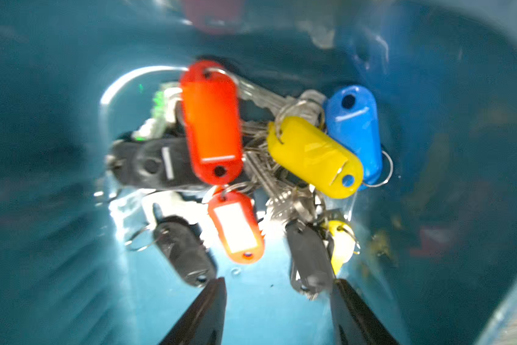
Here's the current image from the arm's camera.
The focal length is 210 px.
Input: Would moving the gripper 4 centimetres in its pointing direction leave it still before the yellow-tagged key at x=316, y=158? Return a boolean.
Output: false
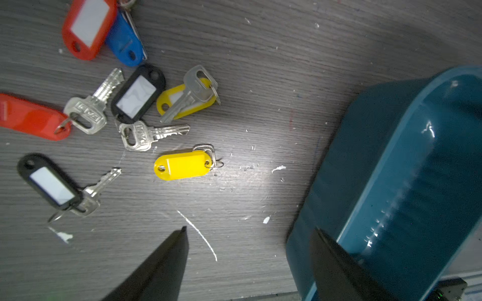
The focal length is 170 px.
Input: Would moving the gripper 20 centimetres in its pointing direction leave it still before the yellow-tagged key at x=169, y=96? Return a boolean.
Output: false
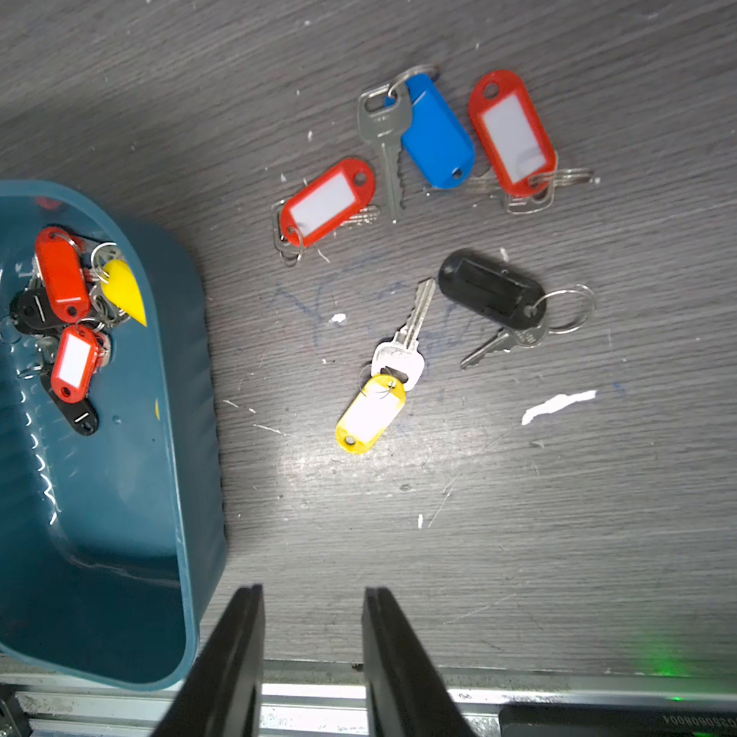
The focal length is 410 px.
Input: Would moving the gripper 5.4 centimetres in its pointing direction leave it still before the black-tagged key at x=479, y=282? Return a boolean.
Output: true
